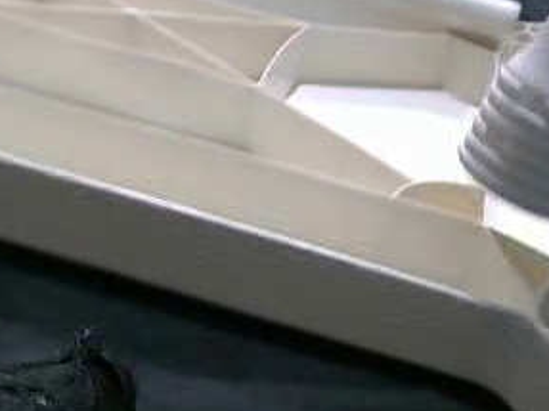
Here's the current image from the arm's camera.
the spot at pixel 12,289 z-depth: 23.9 cm
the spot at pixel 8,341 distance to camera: 22.3 cm
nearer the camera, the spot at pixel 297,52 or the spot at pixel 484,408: the spot at pixel 484,408
